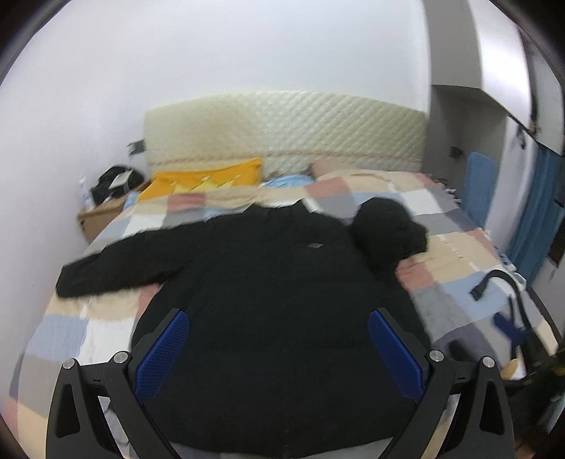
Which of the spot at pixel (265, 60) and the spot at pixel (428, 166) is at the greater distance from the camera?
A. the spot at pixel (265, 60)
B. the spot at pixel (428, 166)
B
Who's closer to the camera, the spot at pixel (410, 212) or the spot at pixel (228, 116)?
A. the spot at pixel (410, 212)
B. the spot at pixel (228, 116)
A
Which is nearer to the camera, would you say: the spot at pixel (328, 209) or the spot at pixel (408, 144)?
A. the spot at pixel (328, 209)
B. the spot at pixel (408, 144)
A
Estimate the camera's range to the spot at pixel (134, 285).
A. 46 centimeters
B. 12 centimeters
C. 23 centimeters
A
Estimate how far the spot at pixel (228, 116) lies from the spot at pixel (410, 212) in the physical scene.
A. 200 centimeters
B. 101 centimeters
B
